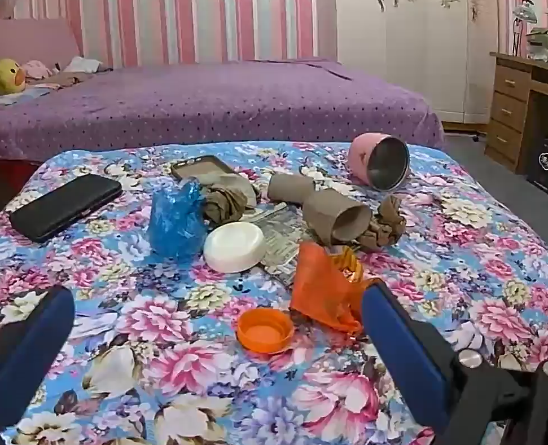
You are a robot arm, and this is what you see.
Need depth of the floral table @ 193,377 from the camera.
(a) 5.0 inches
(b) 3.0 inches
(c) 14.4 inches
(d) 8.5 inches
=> d
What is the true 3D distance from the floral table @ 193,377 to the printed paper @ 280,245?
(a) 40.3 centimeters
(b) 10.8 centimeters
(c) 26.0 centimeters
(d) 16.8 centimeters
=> d
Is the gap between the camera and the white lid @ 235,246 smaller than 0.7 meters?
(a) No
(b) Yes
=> b
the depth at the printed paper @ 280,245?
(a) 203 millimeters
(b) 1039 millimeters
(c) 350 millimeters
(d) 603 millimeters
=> c
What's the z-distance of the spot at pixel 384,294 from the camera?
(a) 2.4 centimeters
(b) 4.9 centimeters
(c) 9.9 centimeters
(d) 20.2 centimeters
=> c
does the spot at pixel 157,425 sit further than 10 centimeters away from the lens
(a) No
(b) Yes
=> b
